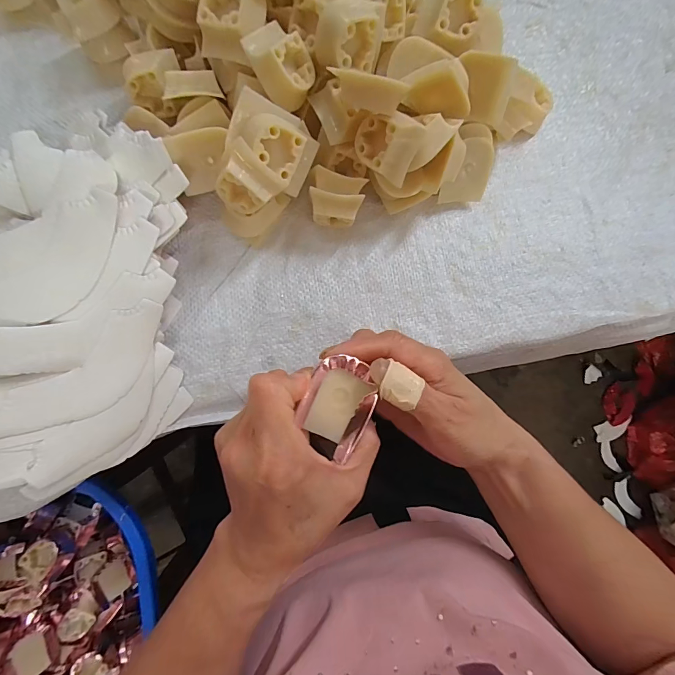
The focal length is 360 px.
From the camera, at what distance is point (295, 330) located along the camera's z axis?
0.274m

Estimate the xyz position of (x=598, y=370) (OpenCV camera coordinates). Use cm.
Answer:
(73.1, 9.2, 101.3)

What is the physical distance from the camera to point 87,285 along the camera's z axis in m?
0.221

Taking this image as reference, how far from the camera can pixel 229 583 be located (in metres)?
0.197

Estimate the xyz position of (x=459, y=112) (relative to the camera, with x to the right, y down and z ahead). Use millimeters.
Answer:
(84, -155, 250)

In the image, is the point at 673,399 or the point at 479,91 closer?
the point at 479,91

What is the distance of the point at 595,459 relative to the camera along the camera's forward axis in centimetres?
100.7

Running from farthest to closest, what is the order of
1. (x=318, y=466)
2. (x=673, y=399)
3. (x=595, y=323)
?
1. (x=673, y=399)
2. (x=595, y=323)
3. (x=318, y=466)

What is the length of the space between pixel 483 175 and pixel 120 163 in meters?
0.258

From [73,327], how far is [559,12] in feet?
1.602

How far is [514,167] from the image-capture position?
1.021 ft

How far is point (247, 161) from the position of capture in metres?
0.217

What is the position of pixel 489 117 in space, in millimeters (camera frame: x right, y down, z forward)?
(108, -156, 257)

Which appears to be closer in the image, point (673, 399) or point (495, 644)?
point (495, 644)

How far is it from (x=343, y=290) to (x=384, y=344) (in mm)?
90

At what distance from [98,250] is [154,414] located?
11.3 centimetres

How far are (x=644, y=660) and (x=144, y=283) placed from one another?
1.258 ft

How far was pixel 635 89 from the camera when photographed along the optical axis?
33.2 centimetres

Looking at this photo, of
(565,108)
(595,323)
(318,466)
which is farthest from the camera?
(565,108)

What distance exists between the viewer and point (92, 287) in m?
0.222

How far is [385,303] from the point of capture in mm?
284

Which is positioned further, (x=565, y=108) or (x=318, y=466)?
(x=565, y=108)

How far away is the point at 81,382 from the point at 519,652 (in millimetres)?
298
